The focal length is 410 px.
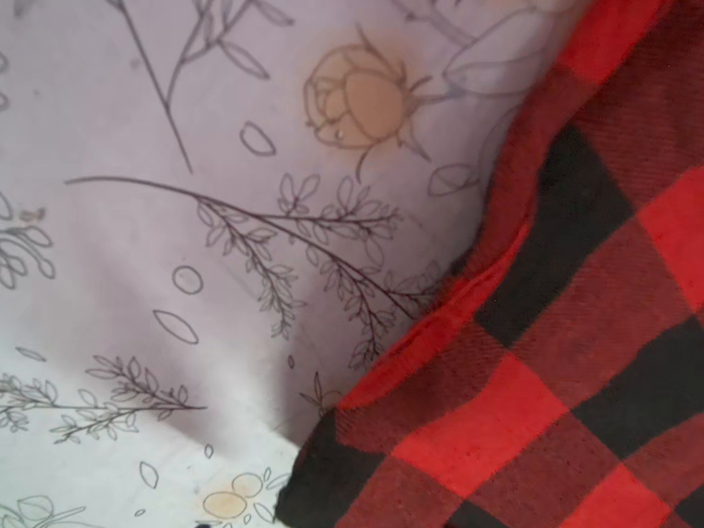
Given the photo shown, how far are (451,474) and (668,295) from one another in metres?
0.067

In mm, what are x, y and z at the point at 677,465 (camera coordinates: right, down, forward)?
(111, 65, 140)

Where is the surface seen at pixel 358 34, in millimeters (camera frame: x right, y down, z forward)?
(1, -36, 74)

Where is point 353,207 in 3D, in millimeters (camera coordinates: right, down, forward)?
(0, -10, 86)

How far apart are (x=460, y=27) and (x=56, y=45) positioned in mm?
67

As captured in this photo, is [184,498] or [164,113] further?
[184,498]

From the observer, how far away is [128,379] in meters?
0.089

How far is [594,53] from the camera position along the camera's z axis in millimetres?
80

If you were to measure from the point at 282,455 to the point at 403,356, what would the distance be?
0.045 m

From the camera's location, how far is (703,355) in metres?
0.116

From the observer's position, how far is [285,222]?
3.31 inches

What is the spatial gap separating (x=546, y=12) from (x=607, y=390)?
0.088m

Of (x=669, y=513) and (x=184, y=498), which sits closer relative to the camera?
(x=184, y=498)

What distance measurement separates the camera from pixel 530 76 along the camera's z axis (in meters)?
0.083

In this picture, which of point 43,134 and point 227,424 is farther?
point 227,424

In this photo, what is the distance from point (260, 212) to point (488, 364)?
6.2 cm

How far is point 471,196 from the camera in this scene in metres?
0.090

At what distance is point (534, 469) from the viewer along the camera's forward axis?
4.58 inches

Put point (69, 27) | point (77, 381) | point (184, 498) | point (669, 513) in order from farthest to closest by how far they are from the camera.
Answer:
point (669, 513), point (184, 498), point (77, 381), point (69, 27)

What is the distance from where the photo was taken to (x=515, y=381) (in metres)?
0.101

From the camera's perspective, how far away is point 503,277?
0.093 metres

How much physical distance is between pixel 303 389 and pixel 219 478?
3.6cm

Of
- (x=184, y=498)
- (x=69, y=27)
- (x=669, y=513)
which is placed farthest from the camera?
(x=669, y=513)
